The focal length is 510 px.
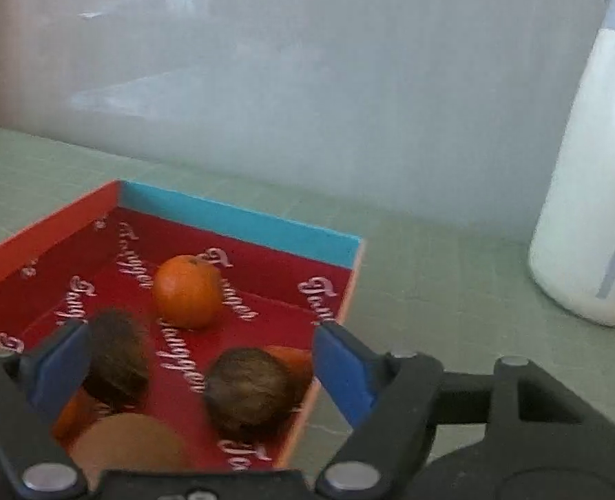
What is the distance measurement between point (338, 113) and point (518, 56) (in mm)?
183

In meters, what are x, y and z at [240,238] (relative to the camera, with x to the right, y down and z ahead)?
(-0.042, -0.007, 0.318)

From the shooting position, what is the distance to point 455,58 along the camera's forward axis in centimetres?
43.3

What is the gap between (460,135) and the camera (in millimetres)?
459

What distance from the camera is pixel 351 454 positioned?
66 mm

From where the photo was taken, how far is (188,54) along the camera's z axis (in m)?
0.498

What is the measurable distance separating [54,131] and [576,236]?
0.585 metres

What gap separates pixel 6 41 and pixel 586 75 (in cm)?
65.8

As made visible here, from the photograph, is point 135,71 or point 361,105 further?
point 135,71

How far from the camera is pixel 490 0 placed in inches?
15.85

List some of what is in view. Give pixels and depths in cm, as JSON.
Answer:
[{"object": "green gridded desk", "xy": [456, 265], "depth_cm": 41.7}]

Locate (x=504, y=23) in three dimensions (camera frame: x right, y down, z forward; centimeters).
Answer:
(18.5, -19.4, 40.8)

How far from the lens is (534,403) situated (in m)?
0.086

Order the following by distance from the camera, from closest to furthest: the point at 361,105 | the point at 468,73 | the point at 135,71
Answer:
the point at 468,73 → the point at 361,105 → the point at 135,71

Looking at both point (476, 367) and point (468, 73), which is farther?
point (468, 73)

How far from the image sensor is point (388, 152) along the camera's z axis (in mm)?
485

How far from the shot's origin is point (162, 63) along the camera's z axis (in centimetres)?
50.9

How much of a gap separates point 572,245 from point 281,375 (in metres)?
0.256
